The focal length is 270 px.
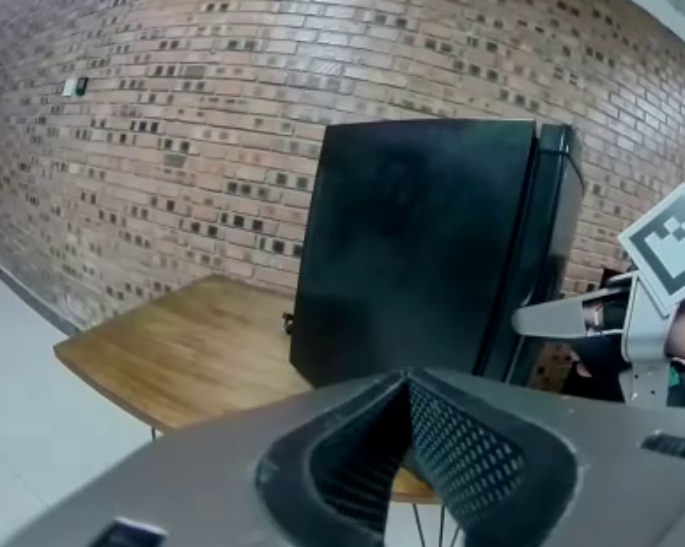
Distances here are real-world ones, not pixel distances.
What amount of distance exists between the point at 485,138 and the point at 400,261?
0.174m

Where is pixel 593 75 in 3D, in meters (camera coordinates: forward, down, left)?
(0.604, -0.802, -1.016)

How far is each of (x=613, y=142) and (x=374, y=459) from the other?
1.385m

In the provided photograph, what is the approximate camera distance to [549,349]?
969 millimetres

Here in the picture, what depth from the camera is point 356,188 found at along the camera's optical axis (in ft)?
1.234

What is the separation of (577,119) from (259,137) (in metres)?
1.258

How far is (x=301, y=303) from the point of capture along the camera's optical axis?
1.646 ft

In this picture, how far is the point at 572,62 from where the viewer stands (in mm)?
612

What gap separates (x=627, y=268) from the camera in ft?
2.662

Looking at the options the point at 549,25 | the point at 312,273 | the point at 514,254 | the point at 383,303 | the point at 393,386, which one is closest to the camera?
the point at 393,386

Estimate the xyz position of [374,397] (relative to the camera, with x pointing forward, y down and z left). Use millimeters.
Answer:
(92, 44, -10)

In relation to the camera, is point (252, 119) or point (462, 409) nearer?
point (462, 409)

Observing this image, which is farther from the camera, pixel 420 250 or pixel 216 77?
pixel 216 77

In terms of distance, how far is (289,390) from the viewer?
20.28 inches

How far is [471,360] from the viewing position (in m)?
0.263

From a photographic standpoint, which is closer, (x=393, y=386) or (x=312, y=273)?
(x=393, y=386)

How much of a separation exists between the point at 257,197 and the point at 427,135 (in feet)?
2.658

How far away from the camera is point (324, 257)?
1.447 ft

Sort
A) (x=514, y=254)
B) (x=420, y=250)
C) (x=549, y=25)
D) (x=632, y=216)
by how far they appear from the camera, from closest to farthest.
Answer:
(x=514, y=254)
(x=420, y=250)
(x=549, y=25)
(x=632, y=216)

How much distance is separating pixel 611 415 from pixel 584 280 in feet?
4.109

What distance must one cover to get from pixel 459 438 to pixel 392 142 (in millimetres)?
335

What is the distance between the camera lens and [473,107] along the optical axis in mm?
754

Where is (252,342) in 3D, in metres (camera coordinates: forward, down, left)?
(0.646, 0.166, 0.216)
